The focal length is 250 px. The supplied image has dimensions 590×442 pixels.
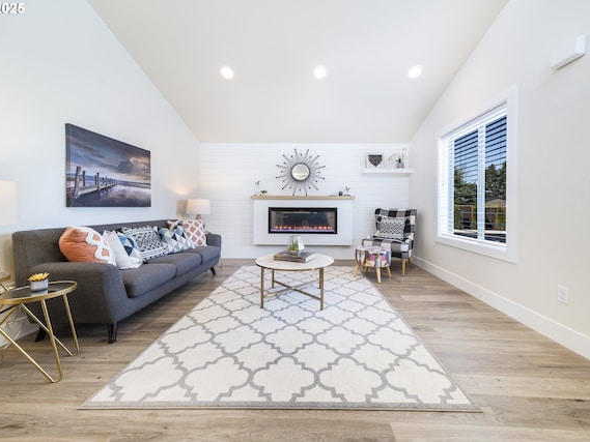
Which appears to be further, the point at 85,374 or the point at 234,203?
the point at 234,203

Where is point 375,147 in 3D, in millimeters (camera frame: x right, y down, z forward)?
(1616, -1456, 4834)

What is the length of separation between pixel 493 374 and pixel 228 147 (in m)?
4.98

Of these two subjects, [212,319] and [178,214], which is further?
[178,214]

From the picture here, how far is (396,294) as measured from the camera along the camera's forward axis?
2.87 metres

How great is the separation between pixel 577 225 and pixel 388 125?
319 centimetres

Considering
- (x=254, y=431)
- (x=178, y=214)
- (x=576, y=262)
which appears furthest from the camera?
(x=178, y=214)

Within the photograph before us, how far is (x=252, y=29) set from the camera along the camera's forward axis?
296 cm

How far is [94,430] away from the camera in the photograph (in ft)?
3.94

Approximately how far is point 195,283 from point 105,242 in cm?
142

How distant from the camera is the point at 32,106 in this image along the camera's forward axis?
2225mm

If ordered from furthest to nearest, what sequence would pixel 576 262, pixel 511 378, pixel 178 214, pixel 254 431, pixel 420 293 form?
pixel 178 214 → pixel 420 293 → pixel 576 262 → pixel 511 378 → pixel 254 431

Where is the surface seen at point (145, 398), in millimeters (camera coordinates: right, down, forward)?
(-788, 944, 1374)

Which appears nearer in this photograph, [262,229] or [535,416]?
[535,416]

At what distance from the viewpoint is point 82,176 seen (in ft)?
8.74

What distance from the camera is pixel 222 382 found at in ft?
4.82

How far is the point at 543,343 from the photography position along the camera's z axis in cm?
179

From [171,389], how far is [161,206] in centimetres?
311

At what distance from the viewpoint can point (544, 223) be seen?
6.35ft

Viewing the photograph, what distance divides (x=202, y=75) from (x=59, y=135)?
1.91 meters

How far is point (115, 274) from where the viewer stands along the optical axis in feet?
6.40

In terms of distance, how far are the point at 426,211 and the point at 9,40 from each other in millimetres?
4993

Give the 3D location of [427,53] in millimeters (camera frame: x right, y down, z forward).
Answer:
(1665, -2095, 3009)
